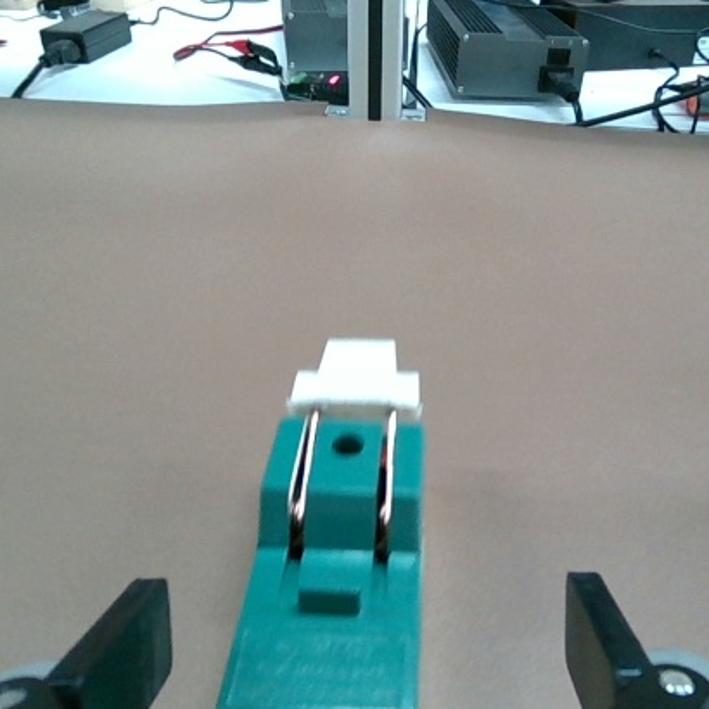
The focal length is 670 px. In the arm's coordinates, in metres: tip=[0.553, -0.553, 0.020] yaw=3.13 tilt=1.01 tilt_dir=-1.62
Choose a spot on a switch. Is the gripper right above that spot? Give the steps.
Switch: at (331, 597)
Going straight down, the gripper lands at: (371, 589)
Offset right in the image ≈ -0.009 m
Offset up in the image ≈ -0.008 m
Image right, in the arm's axes = (cos(yaw), sin(yaw)) = (cos(3.13), sin(3.13)) = (-1.000, 0.012)
Image up, in the arm's axes = (-sin(yaw), cos(yaw)) = (-0.012, -1.000)
Move = offset right × image right + offset up × image up = -0.009 × (-1.000, 0.012) + (-0.008) × (-0.012, -1.000) = (0.009, 0.008) m
Goal = tip + move = (0.553, -0.553) + (0.009, 0.008) = (0.562, -0.545) m
Length of the move = √(0.009² + 0.008²) = 0.012 m
Lined up (within 0.02 m)? 0.012 < 0.02, so yes
